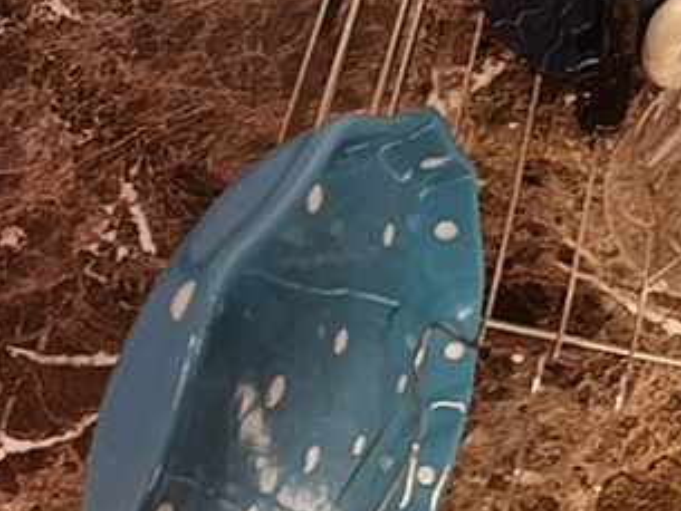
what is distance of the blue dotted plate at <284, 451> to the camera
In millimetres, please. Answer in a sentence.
It's 203 mm away.
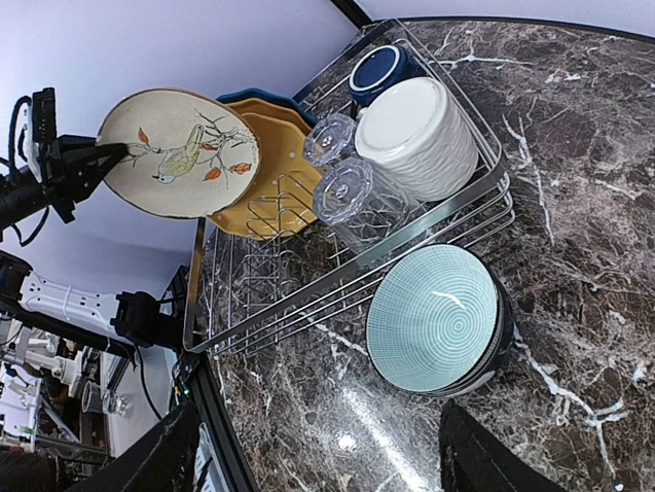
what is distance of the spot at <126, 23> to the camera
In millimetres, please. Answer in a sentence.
It's 507 mm away.
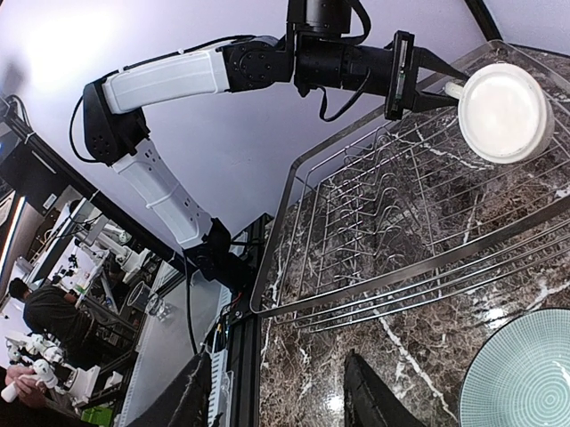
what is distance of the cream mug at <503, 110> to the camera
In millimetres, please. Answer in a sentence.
It's 226 mm away.
